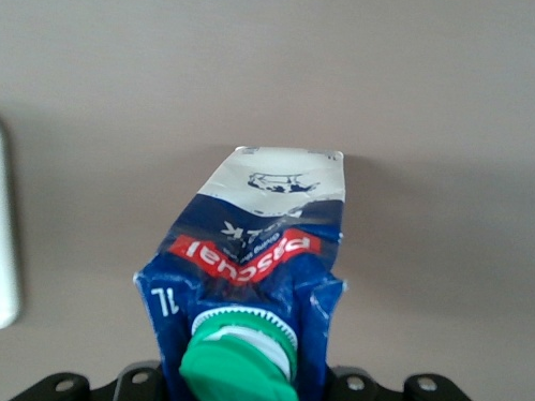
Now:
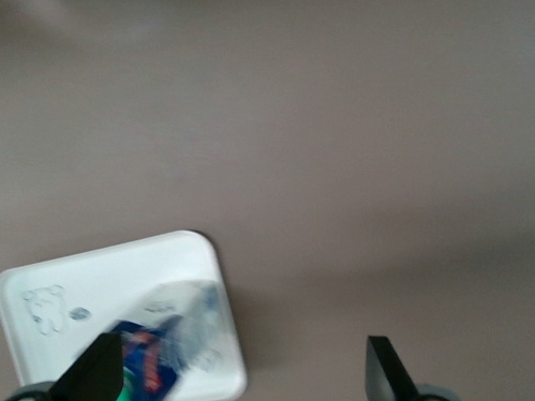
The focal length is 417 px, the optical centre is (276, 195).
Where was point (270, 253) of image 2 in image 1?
[77, 166]
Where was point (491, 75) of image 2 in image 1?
[448, 10]
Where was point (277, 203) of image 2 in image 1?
[99, 100]
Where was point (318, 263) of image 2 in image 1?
[137, 199]
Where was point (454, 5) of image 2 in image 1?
out of view
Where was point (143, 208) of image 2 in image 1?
out of view
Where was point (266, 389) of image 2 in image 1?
[41, 330]
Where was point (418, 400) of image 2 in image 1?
on the gripper
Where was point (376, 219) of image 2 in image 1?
hidden
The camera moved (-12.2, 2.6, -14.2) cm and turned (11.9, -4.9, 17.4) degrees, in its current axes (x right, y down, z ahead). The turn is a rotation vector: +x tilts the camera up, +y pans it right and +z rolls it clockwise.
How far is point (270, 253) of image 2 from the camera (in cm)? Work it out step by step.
Same point in image 1: (77, 166)
Lens distortion: small
Without the rotation = (77, 166) rotated by (-11.9, 4.9, -17.4) degrees = (128, 306)
Disparity in x = 128 − 270 = -142 px
Pixels from centre = 128 − 276 = -148 px
Depth = (focal length × move right − pixels from centre × move ahead) ÷ disparity = (417 × (-12.2) − (-148) × (-14.2)) ÷ (-142) = (-5087.4 − 2101.6) ÷ (-142) = -7189 ÷ (-142) = 50.6 cm
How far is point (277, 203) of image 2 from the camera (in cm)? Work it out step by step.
Same point in image 1: (99, 100)
Lens distortion: small
Without the rotation = (99, 100) rotated by (-11.9, 4.9, -17.4) degrees = (135, 238)
Disparity in x = 135 − 277 = -142 px
Pixels from centre = 135 − 276 = -141 px
Depth = (focal length × move right − pixels from centre × move ahead) ÷ disparity = (417 × (-12.2) − (-141) × (-14.2)) ÷ (-142) = (-5087.4 − 2002.2) ÷ (-142) = -7089.6 ÷ (-142) = 49.9 cm
